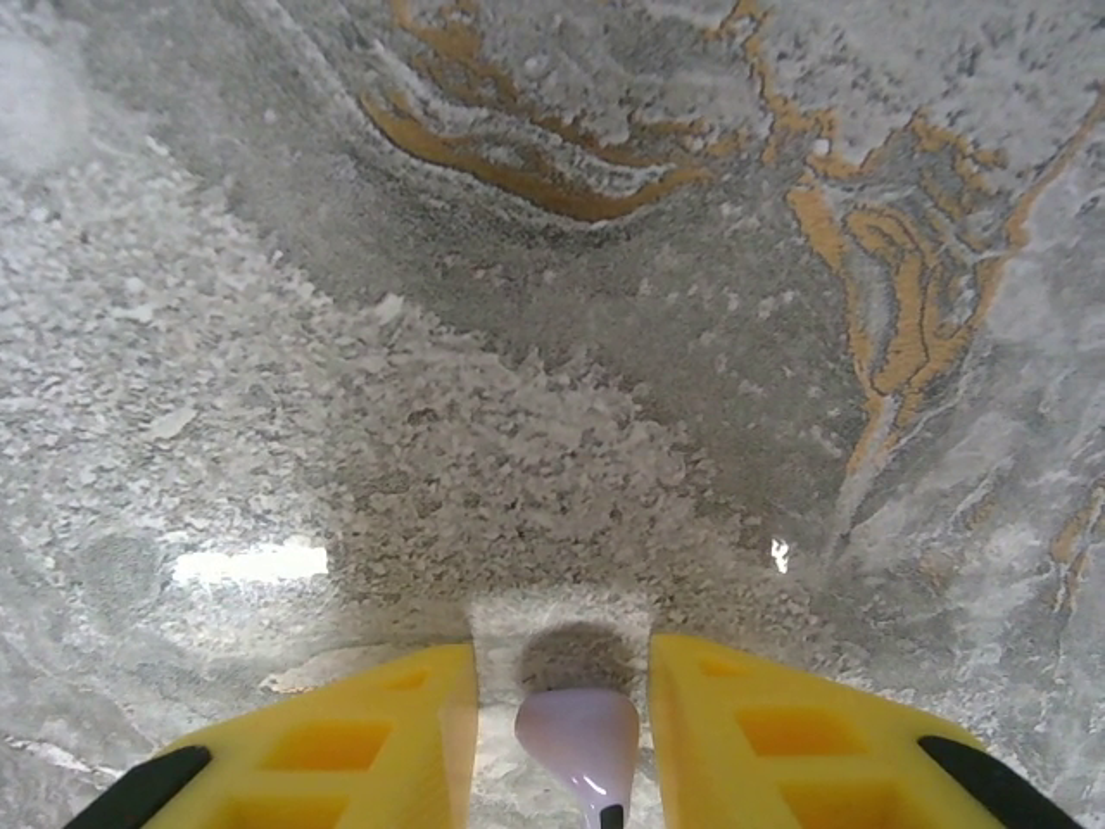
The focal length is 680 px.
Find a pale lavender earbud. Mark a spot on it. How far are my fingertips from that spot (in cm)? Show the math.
Where the fingertips would meet: pixel (562, 670), depth ≈ 9.3 cm
Pale lavender earbud: pixel (580, 733), depth ≈ 8.7 cm
Ahead = object depth - fingertip depth = 8.7 - 9.3 = -0.6 cm
Right of the fingertips ≈ 0.2 cm
Down from the fingertips ≈ 0.6 cm
Distance = √(ahead² + right² + down²) = √((-0.6)² + 0.2² + 0.6²) = 0.9 cm
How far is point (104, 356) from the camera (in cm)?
7.5
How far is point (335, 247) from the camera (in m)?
0.071
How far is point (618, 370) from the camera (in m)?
0.077
